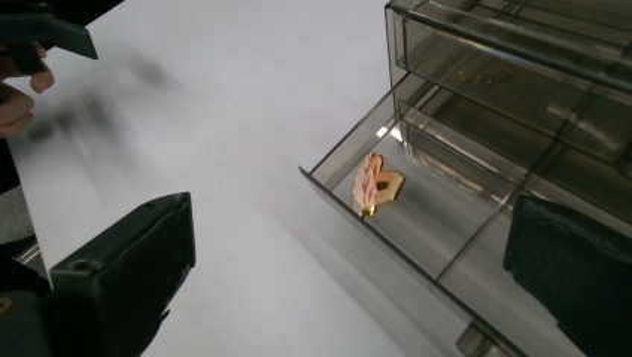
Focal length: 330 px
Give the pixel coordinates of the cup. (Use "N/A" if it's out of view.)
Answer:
N/A
